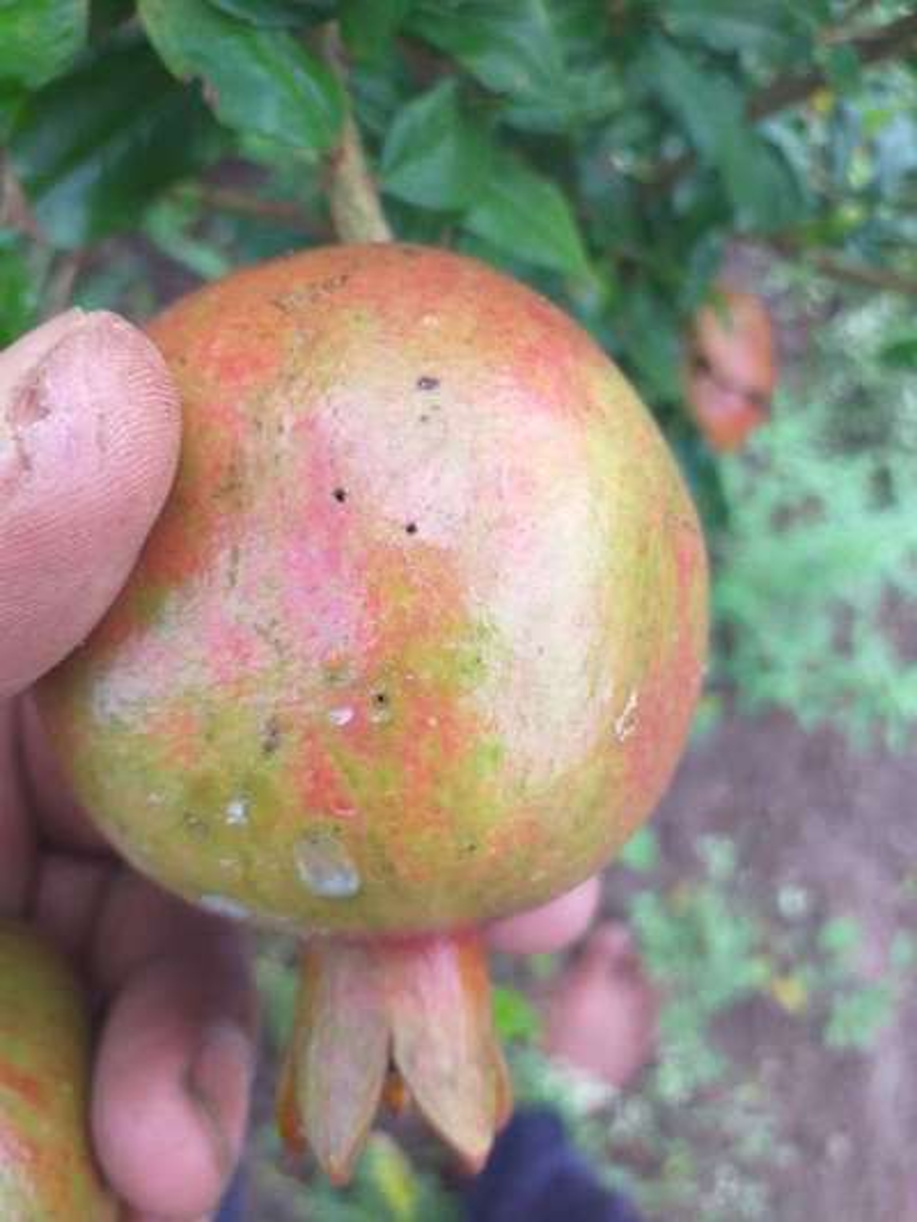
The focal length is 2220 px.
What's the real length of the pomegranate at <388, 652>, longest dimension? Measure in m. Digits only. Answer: 0.087
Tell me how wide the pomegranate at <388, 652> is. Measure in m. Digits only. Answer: 0.057
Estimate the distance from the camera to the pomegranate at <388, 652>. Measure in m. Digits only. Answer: 0.204
